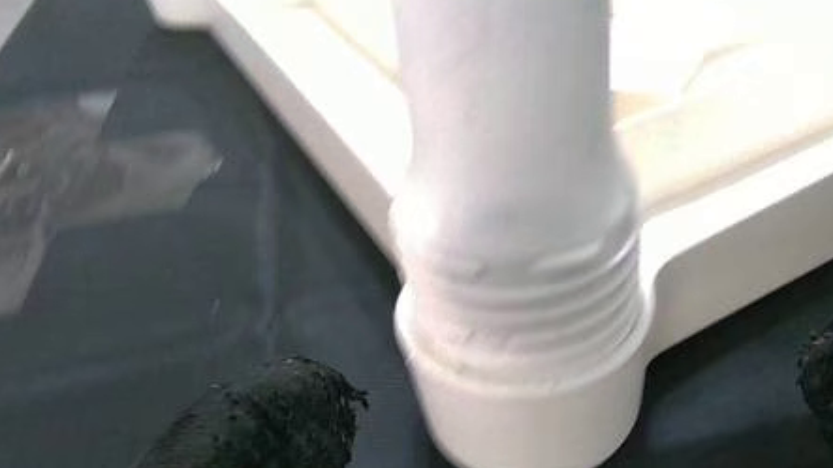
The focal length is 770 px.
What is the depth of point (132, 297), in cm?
23.6
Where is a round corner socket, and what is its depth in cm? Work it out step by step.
Position in the image: (533, 435)
Edges: (415, 384), (640, 399)
Size in the image = sqrt((640 - 415)^2 + (399 - 384)^2) = 225 px
Physical size: about 5.2 cm
Distance = focal length * physical size / size in the image = 770 * 5.2 / 225 = 17.8 cm
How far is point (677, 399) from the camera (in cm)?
19.1
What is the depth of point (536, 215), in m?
0.121
